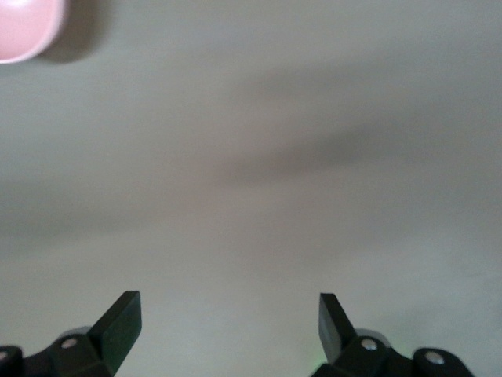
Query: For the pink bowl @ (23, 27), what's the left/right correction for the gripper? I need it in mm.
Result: Just about 214 millimetres to the left.
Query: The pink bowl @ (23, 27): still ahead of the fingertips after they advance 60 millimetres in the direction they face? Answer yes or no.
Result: Yes.
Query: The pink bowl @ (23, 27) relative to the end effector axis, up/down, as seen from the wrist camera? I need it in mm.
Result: It's 203 millimetres up.
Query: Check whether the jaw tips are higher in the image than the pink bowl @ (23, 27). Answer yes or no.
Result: No.
